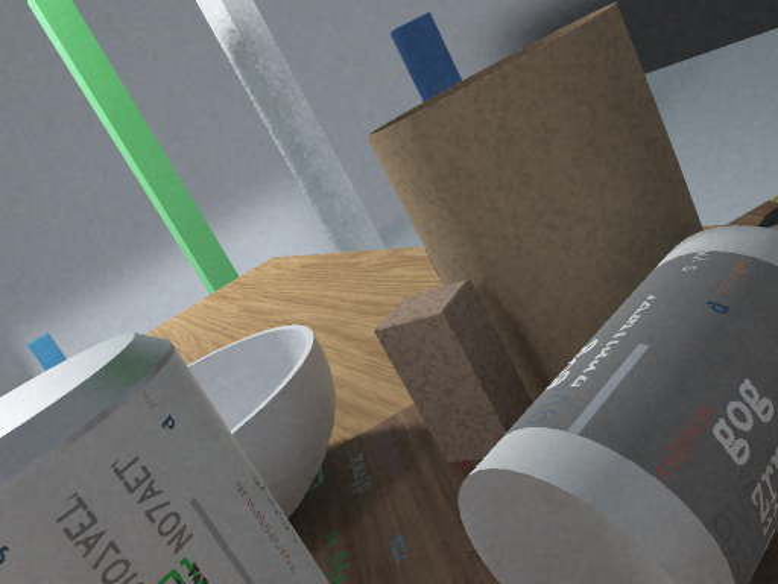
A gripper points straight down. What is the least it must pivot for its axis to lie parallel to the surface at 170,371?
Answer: 1°
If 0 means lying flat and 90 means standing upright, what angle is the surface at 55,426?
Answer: 45°
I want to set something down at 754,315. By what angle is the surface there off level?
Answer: 45°
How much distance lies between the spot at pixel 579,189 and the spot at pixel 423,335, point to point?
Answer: 0.08 metres
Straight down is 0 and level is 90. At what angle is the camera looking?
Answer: 76°
